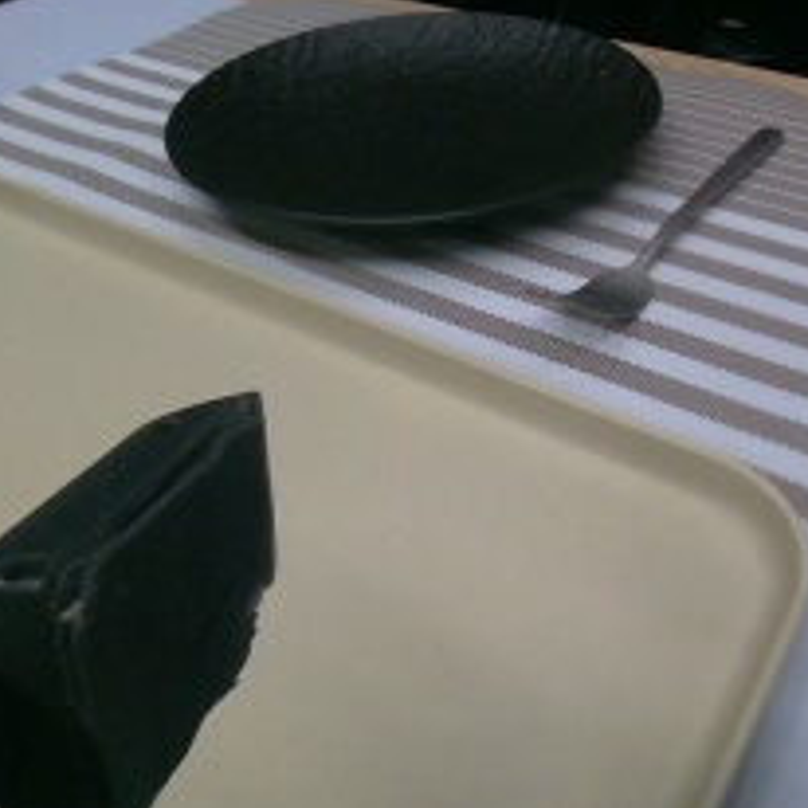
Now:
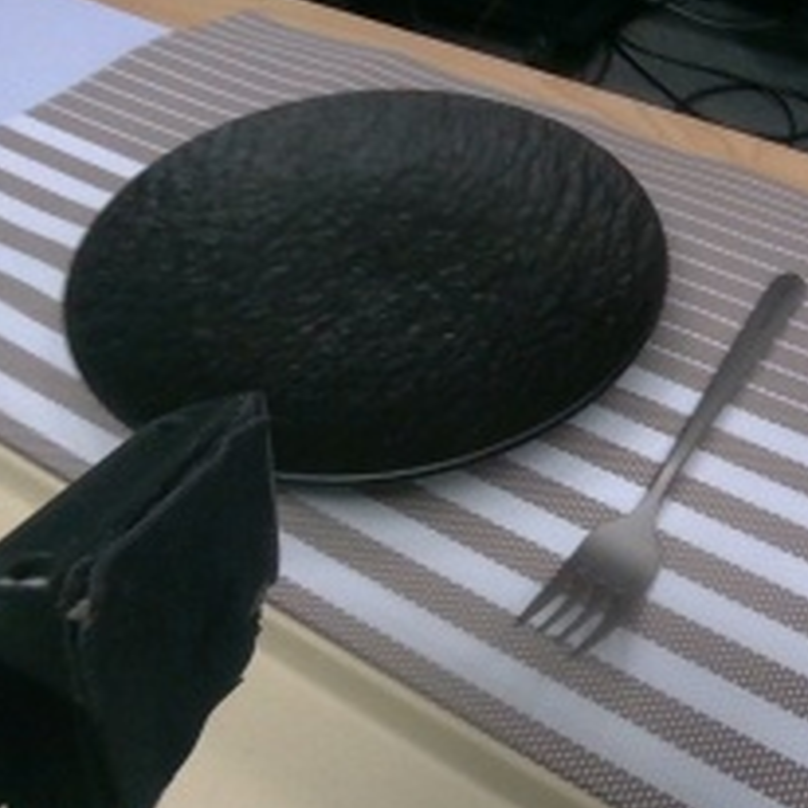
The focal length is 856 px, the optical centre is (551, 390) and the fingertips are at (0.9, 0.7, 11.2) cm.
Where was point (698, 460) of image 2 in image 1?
[684, 239]
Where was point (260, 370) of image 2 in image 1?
[321, 183]
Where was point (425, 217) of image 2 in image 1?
[459, 95]
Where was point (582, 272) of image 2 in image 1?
[589, 120]
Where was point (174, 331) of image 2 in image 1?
[253, 159]
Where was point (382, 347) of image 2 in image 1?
[421, 169]
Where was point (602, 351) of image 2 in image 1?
[598, 154]
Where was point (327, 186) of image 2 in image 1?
[378, 79]
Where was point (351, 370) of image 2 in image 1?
[394, 182]
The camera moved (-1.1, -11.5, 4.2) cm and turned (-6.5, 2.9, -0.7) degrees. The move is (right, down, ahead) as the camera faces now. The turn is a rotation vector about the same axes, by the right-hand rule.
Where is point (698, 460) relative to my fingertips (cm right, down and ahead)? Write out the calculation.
Match in image 1: (684, 239)
Lens distortion: small
With the camera's turn undone = (684, 239) rotated by (6.5, -2.9, 0.7) degrees = (645, 139)
Shift in y = 139 - 460 = -321 px
Pixels from centre = 139 - 390 = -251 px
Depth = (focal length × move down - pixels from centre × move ahead) / shift = (856 × (-11.5) - (-251) × 4.2) / (-321) = (-9844 - (-1054.2)) / (-321) = -8789.8 / (-321) = 27.4 cm
Right of the camera = (x - centre x) × depth / focal length = (698 - 551) × 27.4 / 856 = 4.7 cm
Down from the camera = (y - centre y) × depth / focal length = (460 - 390) × 27.4 / 856 = 2.2 cm
Offset = (right, down, depth) - fingertips = (4.7, 2.2, 27.4) - (0.9, 0.7, 11.2) = (3.8, 1.5, 16.2) cm
Is that point where the fingertips would close? no
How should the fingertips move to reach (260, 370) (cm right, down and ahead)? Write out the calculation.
Match in image 1: (321, 183)
Lens distortion: small
With the camera's turn undone = (321, 183) rotated by (6.5, -2.9, 0.7) degrees = (268, 69)
Shift in y = 69 - 370 = -301 px
Pixels from centre = 69 - 390 = -321 px
Depth = (focal length × move down - pixels from centre × move ahead) / shift = (856 × (-11.5) - (-321) × 4.2) / (-301) = (-9844 - (-1348.2)) / (-301) = -8495.8 / (-301) = 28.2 cm
Right of the camera = (x - centre x) × depth / focal length = (260 - 551) × 28.2 / 856 = -9.6 cm
Down from the camera = (y - centre y) × depth / focal length = (370 - 390) × 28.2 / 856 = -0.7 cm
Offset = (right, down, depth) - fingertips = (-9.6, -0.7, 28.2) - (0.9, 0.7, 11.2) = (-10.5, -1.4, 17.0) cm
Is that point where the fingertips would close? no
